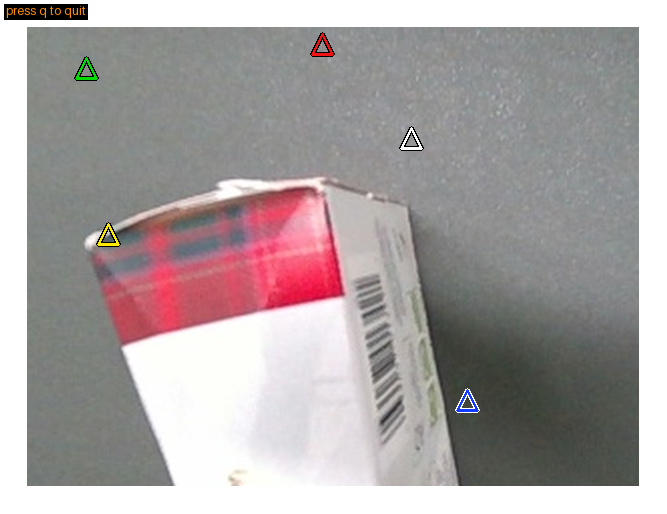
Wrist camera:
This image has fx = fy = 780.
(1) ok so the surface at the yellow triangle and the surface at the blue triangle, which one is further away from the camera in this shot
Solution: the surface at the blue triangle
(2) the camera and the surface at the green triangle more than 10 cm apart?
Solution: yes
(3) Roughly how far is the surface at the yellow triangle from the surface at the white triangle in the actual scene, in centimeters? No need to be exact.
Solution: approximately 11 cm
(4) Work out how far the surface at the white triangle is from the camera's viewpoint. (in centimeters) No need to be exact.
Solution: approximately 22 cm
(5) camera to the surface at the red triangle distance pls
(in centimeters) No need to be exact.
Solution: approximately 23 cm
